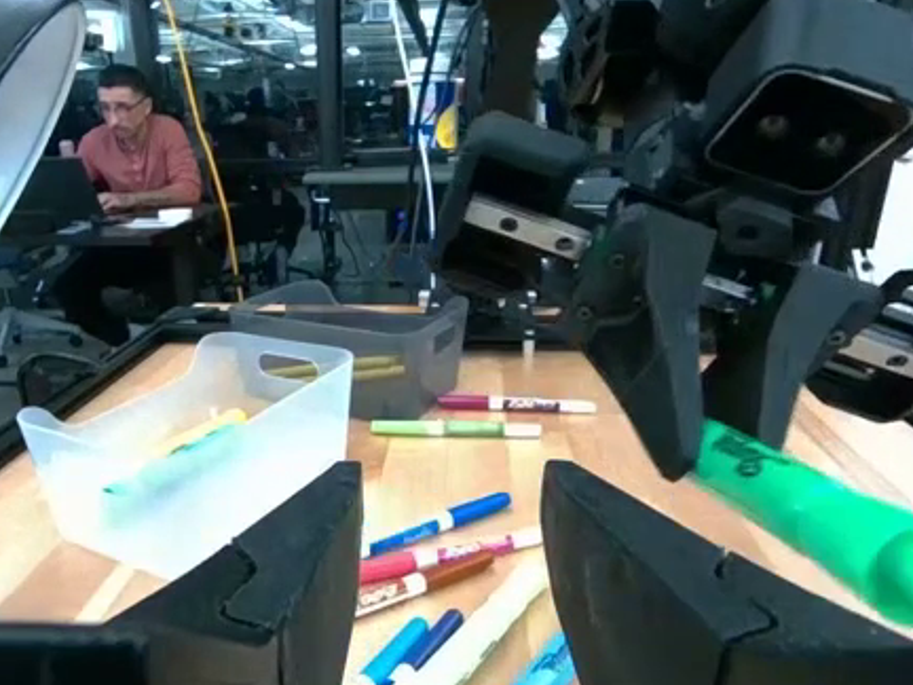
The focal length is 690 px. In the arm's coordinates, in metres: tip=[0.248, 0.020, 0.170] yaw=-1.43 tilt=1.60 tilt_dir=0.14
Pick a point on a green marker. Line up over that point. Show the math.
Green marker: at (903, 559)
Going straight down, the gripper lands: below the image
Error right in the image ~ 0.073 m
Error up in the image ~ -0.005 m, after correcting for the viewing angle (in raw pixels, the point is above the landing spot)
Image right, in the arm's axes = (cos(yaw), sin(yaw)) = (cos(-1.43), sin(-1.43)) = (0.140, -0.990)
Image up, in the arm's axes = (-sin(yaw), cos(yaw)) = (0.990, 0.140)
Move = error right * image right + error up * image up = 0.073 * (0.140, -0.990) + (-0.005) * (0.990, 0.140) = (0.005, -0.073) m
New position = tip + move = (0.248, 0.020) + (0.005, -0.073) = (0.253, -0.053) m
Length of the move = sqrt(0.005**2 + (-0.073)**2) = 0.073 m
Already lined up (within 0.02 m)? 0.073 >= 0.02, so no
